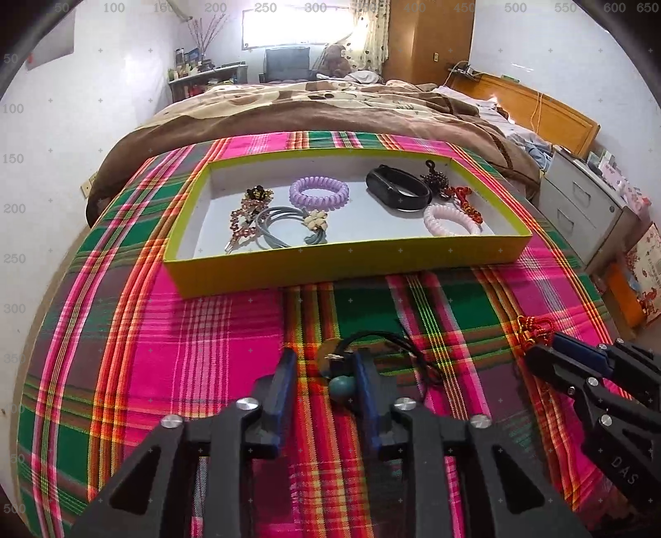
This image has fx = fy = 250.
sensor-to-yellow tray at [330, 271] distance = 152 mm
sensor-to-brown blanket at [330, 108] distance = 713 mm
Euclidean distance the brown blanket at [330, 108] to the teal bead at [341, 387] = 899 mm
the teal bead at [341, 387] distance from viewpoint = 110 mm
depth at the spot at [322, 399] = 116 mm
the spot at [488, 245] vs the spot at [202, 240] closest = the spot at [488, 245]
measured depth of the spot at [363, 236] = 189 mm
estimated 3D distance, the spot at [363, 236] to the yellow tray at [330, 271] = 53 mm
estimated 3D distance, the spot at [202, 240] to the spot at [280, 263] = 90 mm
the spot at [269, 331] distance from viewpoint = 138 mm
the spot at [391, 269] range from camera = 161 mm
